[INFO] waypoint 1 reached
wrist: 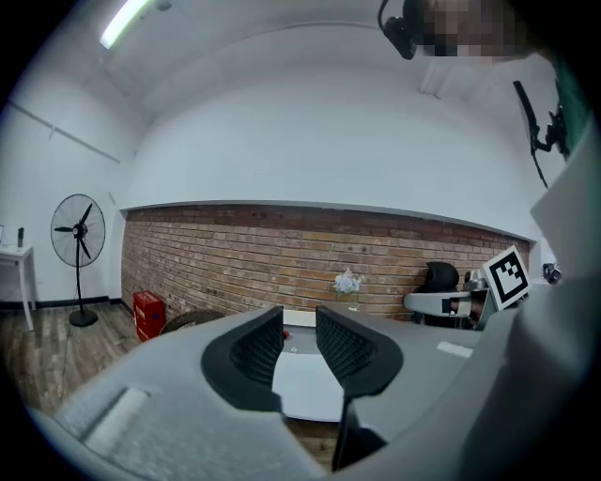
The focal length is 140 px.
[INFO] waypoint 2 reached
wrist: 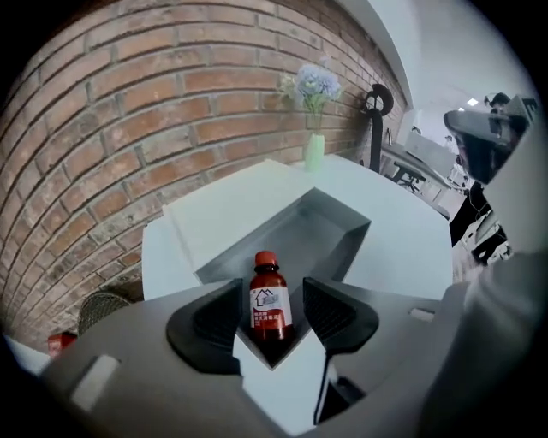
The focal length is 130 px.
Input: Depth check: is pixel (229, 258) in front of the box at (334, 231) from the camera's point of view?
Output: yes
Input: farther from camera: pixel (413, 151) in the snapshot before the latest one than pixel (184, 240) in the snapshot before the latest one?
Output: no
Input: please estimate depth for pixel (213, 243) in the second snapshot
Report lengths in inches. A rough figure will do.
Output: roughly 6 inches
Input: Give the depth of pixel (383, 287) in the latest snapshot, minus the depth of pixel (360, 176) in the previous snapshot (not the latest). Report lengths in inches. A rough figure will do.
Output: -23 inches
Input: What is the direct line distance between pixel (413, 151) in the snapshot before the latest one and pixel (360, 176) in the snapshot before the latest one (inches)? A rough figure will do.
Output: roughly 18 inches
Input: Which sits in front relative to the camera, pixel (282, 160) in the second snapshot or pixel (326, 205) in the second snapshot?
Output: pixel (326, 205) in the second snapshot
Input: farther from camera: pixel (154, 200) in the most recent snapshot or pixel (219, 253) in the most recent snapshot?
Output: pixel (154, 200) in the most recent snapshot
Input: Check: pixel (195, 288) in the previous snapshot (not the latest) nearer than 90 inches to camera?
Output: yes
